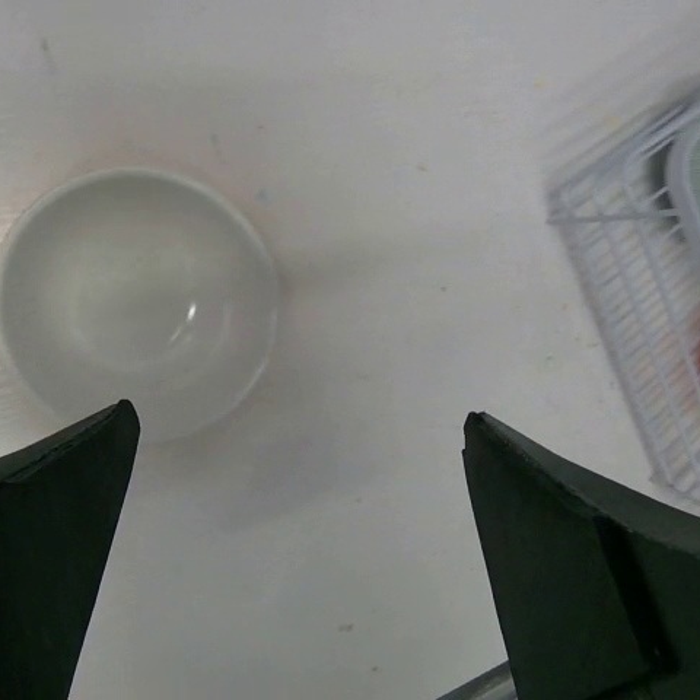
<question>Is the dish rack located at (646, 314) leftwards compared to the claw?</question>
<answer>no</answer>
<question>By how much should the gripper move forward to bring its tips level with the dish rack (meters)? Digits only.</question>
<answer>0.225</answer>
